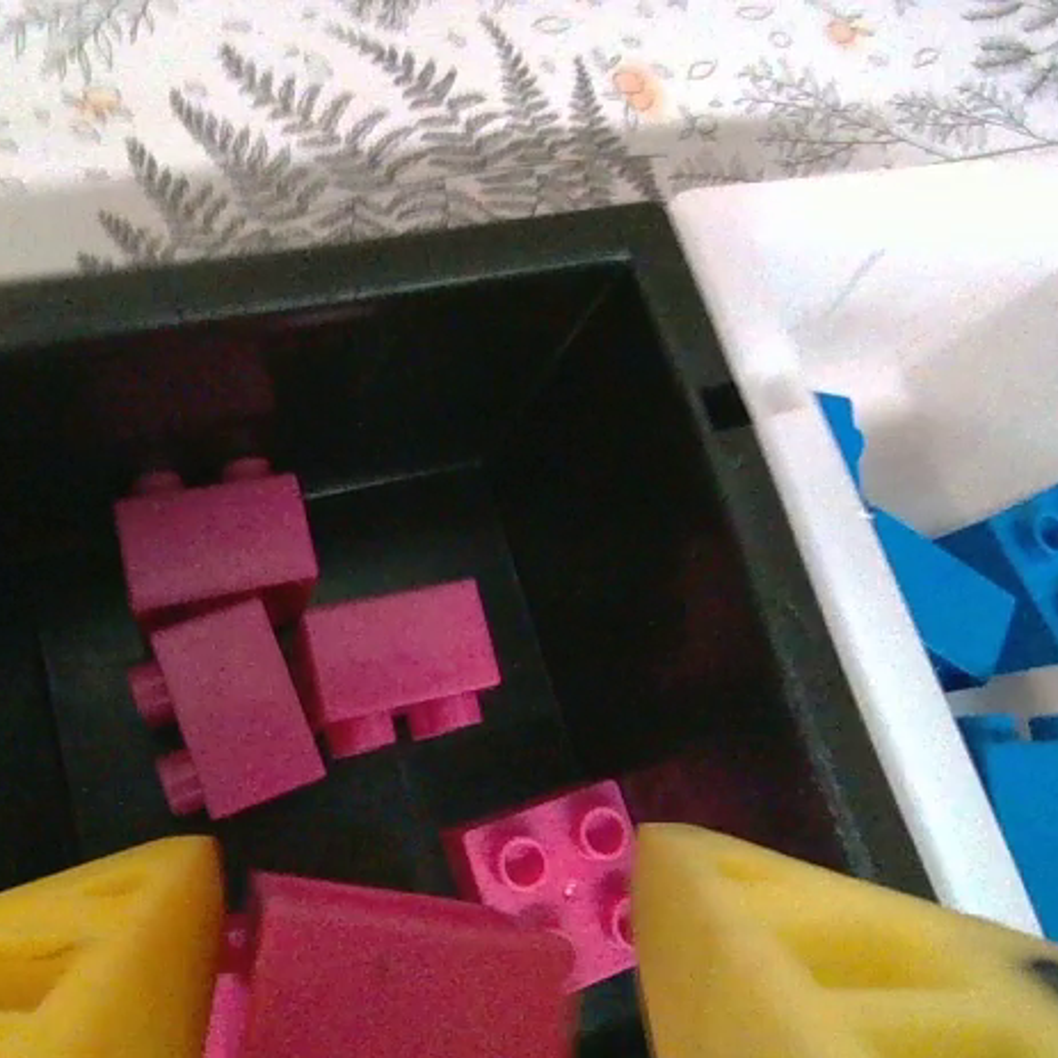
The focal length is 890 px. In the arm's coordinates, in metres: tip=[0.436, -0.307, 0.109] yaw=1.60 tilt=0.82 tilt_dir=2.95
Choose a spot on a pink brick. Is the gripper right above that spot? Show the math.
Pink brick: at (403, 983)
Going straight down, the gripper lands at: (424, 875)
Offset right in the picture ≈ -0.003 m
Offset up in the picture ≈ -0.010 m
Picture right, in the arm's axes = (cos(yaw), sin(yaw)) = (cos(1.60), sin(1.60)) = (-0.029, 1.000)
Picture up, in the arm's axes = (-sin(yaw), cos(yaw)) = (-1.000, -0.029)
Move = offset right × picture right + offset up × picture up = -0.003 × (-0.029, 1.000) + (-0.010) × (-1.000, -0.029) = (0.010, -0.003) m
New position = tip + move = (0.436, -0.307) + (0.010, -0.003) = (0.446, -0.310) m
Length of the move = √(0.010² + (-0.003)²) = 0.010 m
Lined up (within 0.02 m)? 0.010 < 0.02, so yes
